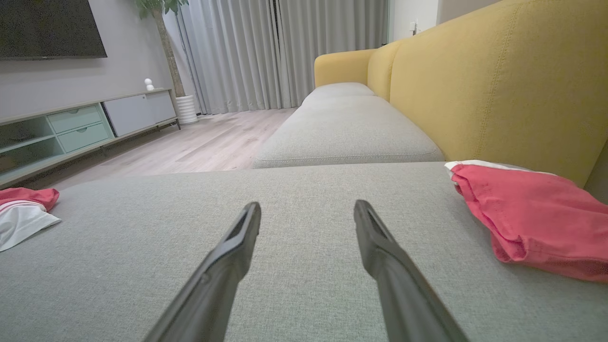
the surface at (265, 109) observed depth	147.6 inches.
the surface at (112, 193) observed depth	17.5 inches.
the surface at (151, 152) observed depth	82.7 inches.
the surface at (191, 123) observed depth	126.0 inches.
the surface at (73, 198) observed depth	17.6 inches.
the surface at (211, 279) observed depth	2.8 inches.
